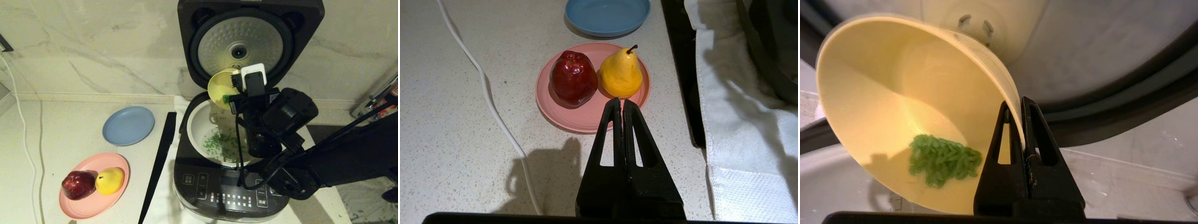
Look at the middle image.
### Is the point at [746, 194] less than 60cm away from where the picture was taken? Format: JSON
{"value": true}

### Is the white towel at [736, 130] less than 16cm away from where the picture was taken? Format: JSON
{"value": false}

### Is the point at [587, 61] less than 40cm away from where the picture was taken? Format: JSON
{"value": true}

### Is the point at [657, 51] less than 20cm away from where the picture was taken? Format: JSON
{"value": false}

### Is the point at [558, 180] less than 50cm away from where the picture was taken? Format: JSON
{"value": true}

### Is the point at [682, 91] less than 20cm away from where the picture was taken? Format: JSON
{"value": false}

